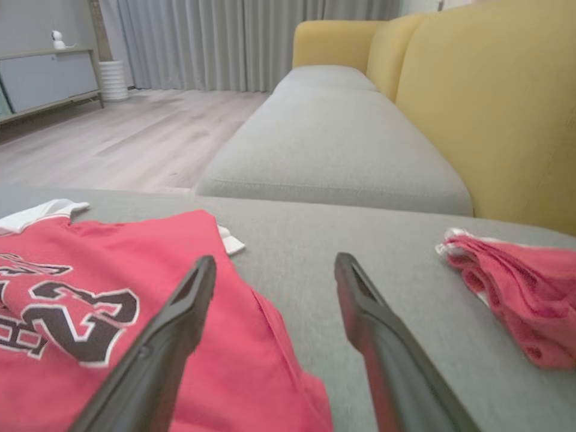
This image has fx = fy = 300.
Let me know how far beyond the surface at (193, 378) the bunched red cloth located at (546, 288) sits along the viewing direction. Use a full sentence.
With the surface at (193, 378) set to zero depth, the bunched red cloth located at (546, 288) sits at 34 mm.

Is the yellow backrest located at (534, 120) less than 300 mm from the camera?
No.

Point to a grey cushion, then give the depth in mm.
(342, 240), 334 mm

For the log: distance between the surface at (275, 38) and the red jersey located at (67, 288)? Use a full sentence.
Going straight from the surface at (275, 38) to the red jersey located at (67, 288) covers 3685 mm.

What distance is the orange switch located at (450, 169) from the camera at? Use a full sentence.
I don't see any orange switch in this image.

